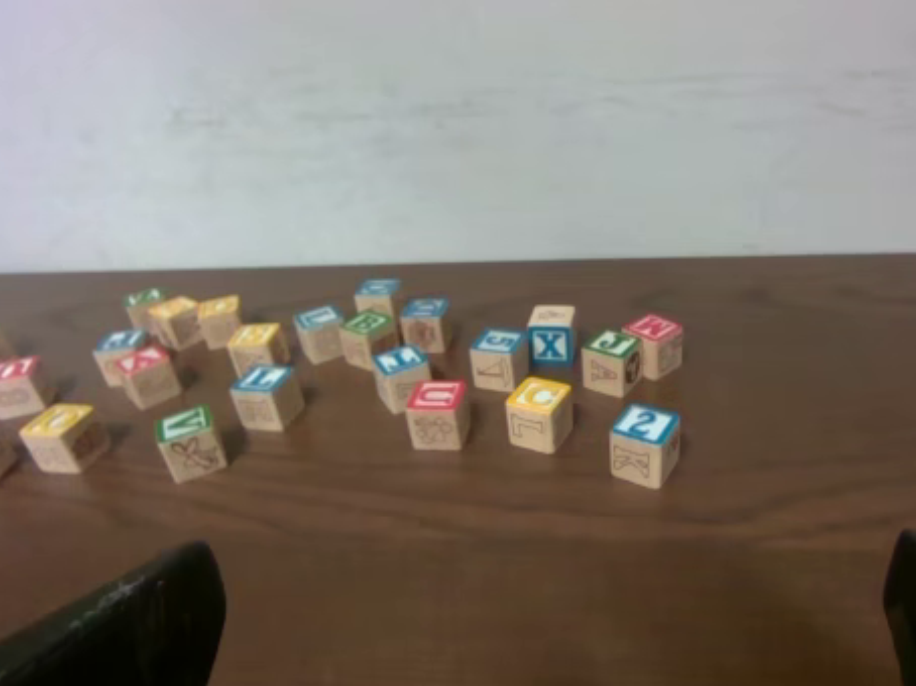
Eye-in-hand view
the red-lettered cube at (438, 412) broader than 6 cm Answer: No
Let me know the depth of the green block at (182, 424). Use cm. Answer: Around 37.8 cm
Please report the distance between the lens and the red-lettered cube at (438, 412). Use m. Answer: Around 0.374 m
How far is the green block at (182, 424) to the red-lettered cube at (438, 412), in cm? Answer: Around 15.0 cm
